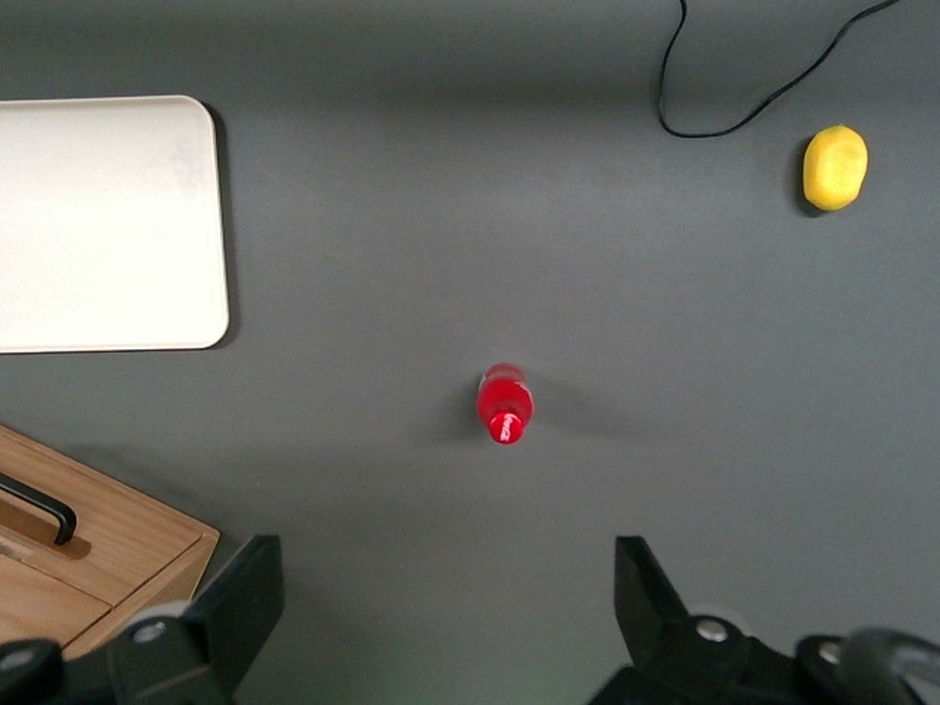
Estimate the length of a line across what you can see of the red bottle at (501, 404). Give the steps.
Physical size ~ 5.1 cm
Opposite edges: (478, 413), (531, 394)
Size in pixels = sqrt((531 - 478)**2 + (413 - 394)**2) = 56 px
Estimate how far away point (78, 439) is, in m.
0.647
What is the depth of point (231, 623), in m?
0.115
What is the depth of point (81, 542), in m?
0.537
